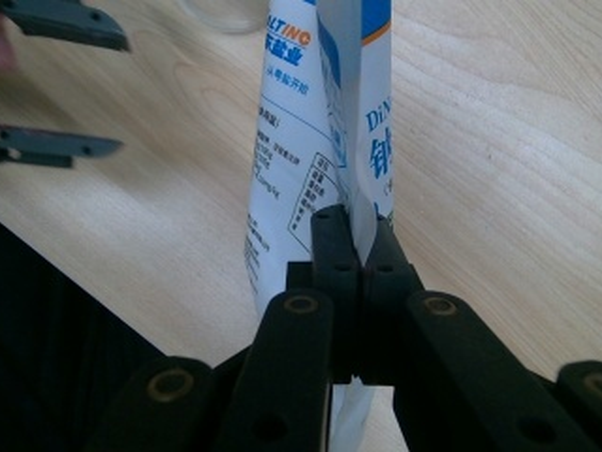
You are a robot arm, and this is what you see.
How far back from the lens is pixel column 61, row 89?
Close to 241 millimeters.
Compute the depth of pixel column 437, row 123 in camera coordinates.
I'd estimate 233 millimeters.
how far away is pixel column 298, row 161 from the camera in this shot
134 millimeters, roughly.
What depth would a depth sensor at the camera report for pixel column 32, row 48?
Maybe 239 millimeters.
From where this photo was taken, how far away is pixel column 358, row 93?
I'd say 84 millimeters.
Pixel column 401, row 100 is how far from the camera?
Maybe 232 millimeters.
